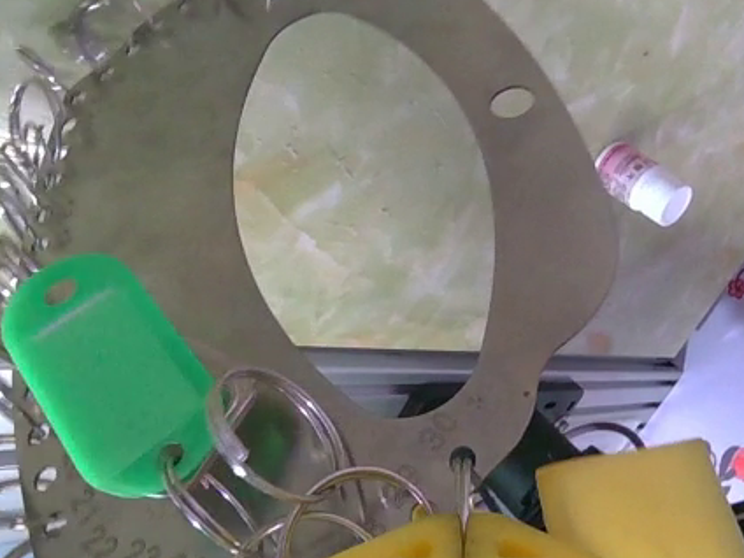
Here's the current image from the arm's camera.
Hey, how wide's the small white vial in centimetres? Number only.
2.7

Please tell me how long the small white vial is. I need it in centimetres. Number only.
5.6

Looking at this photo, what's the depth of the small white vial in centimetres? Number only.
37.5

